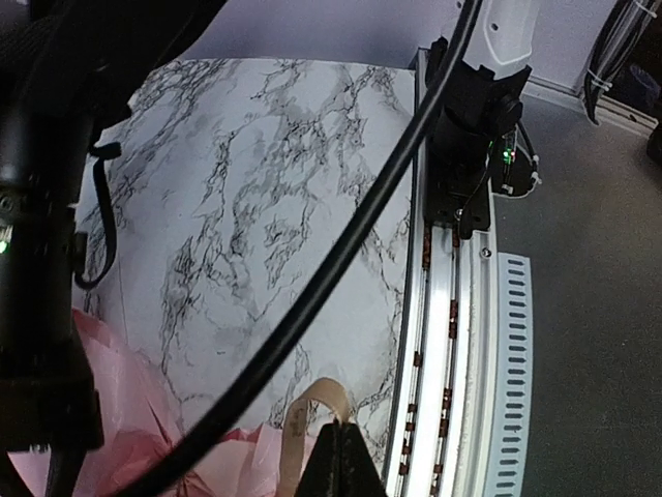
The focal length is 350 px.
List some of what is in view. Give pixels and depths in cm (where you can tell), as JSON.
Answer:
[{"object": "tan ribbon", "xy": [308, 399]}, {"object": "metal rail", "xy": [455, 342], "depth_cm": 29.2}, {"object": "black cable", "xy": [341, 249]}, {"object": "crinkled paper", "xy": [134, 415], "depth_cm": 18.9}]

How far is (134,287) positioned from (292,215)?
174mm

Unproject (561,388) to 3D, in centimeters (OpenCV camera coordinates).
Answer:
(21.3, 12.7, 26.9)

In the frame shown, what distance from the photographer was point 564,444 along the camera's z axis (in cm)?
24.7

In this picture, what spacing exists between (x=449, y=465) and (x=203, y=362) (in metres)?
0.229

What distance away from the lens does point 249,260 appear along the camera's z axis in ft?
1.044

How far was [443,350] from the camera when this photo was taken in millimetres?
289

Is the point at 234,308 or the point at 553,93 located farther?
the point at 553,93

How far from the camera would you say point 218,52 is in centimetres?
49.1

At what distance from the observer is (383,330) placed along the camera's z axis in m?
0.293

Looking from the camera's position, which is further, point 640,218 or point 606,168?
point 606,168

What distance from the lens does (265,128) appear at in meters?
0.386

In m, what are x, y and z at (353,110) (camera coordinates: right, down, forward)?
(0.019, -0.175, 0.398)

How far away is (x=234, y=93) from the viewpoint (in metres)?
0.414

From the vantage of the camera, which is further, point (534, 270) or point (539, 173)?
point (539, 173)

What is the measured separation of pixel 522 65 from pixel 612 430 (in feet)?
1.161

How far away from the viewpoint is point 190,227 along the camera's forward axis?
0.333m

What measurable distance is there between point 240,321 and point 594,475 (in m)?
0.377
